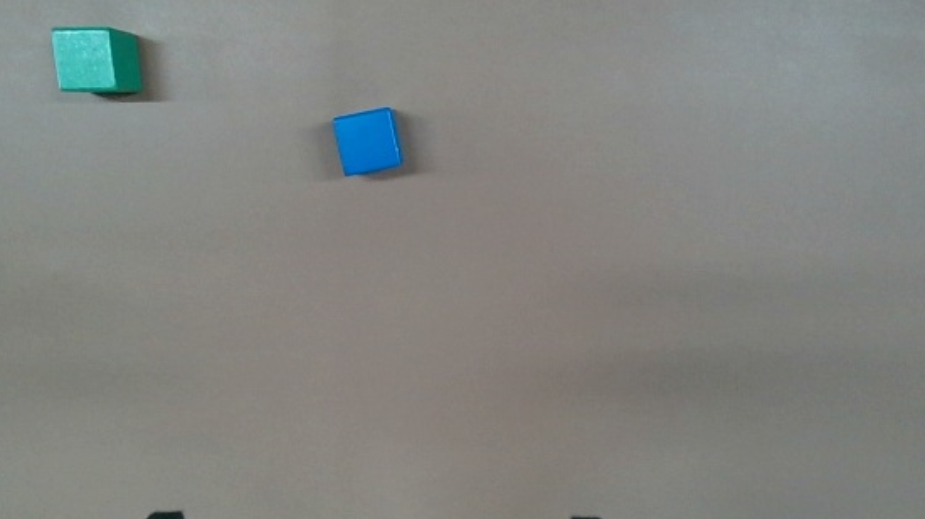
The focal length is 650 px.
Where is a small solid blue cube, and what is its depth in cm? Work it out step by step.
Position in the image: (369, 148)
Edges: (362, 111), (373, 172)
Size in the image = √((373 - 362)² + (172 - 111)²) = 62 px
Actual size ≈ 5.1 cm
Depth = focal length · actual size / size in the image = 650 · 5.1 / 62 = 53.5 cm
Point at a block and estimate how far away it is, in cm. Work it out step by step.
Position in the image: (96, 57)
Edges: (96, 27), (96, 93)
Size in the image = 93 - 27 = 66 px
Actual size ≈ 5.1 cm
Depth = focal length · actual size / size in the image = 650 · 5.1 / 66 = 50.2 cm
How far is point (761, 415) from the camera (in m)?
0.66
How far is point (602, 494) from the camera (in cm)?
68.1
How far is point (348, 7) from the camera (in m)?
0.56
